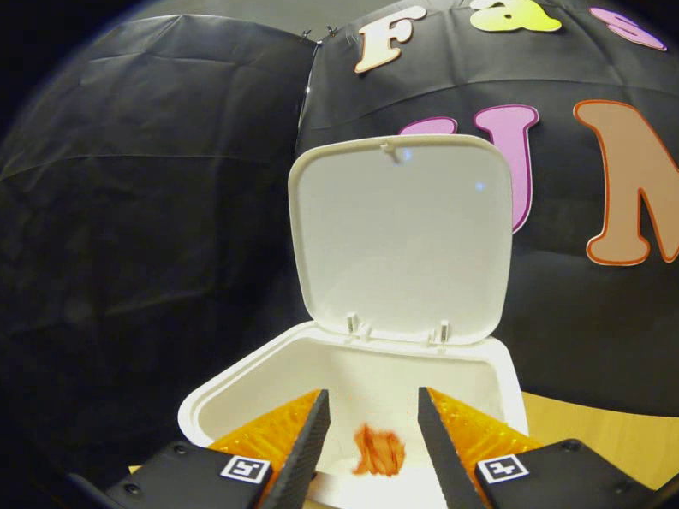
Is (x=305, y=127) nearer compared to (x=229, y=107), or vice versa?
(x=229, y=107)

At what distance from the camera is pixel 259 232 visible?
2.629 feet

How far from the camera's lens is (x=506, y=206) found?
0.184 metres

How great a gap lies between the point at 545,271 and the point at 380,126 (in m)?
0.526

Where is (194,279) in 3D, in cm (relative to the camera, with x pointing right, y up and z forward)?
(-40.8, -6.2, 71.6)

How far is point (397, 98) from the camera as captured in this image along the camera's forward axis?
585 mm

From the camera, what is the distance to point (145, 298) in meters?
0.614

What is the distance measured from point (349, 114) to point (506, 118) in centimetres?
45.2

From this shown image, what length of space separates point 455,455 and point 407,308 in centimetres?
17.8

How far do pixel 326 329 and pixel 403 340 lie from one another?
0.269ft

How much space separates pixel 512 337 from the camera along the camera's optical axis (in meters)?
0.443

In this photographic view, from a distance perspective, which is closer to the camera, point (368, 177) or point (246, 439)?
point (246, 439)

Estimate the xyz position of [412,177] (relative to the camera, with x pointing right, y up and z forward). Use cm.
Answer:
(5.5, 7.0, 20.9)

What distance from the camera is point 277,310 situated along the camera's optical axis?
75.9 centimetres

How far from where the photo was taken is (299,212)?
0.260 m

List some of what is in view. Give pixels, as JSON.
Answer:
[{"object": "cloth wall", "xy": [131, 218]}, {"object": "table", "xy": [602, 440]}, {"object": "bin", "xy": [234, 389]}]

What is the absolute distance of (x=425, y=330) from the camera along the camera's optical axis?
0.239 metres

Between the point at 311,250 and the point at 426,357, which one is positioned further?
the point at 311,250
